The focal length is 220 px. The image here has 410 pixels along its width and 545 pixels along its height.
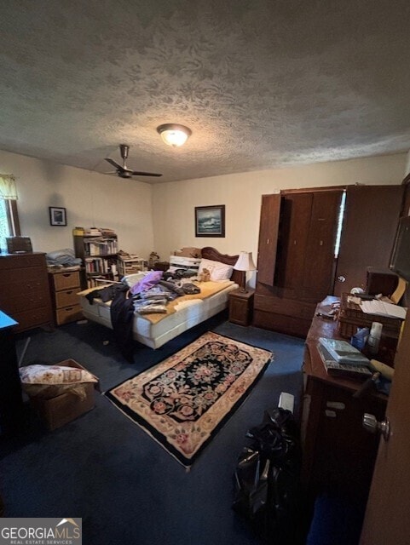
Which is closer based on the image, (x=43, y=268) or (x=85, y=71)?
(x=85, y=71)

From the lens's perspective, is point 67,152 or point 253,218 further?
point 253,218

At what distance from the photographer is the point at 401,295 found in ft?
5.57

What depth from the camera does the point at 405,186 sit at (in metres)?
2.43

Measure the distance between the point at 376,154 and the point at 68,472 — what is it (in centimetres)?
430

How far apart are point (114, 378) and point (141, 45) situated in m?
2.56

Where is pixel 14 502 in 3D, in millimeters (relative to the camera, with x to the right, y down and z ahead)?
(-1048, 1265, 1224)

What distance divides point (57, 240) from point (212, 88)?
3.32 meters

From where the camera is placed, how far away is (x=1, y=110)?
6.17 ft

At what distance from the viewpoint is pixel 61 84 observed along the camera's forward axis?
1537mm

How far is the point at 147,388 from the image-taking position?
81.4 inches

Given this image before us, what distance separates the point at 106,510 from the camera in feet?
3.94

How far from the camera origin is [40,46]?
1.21m

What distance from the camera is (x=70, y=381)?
1715mm

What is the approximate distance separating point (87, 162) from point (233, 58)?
2921 mm

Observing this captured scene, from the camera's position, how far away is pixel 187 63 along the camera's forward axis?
130 centimetres

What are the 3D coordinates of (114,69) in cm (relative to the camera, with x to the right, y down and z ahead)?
(-55, -124, 137)

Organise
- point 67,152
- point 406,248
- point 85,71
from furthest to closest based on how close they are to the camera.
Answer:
1. point 67,152
2. point 85,71
3. point 406,248

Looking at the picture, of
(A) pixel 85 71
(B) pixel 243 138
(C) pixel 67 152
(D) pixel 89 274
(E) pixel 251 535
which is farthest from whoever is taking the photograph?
(D) pixel 89 274

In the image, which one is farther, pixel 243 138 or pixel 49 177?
pixel 49 177

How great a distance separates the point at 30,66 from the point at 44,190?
245 centimetres

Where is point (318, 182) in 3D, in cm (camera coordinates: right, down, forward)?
(167, -132, 328)

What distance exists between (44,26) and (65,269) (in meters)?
2.85
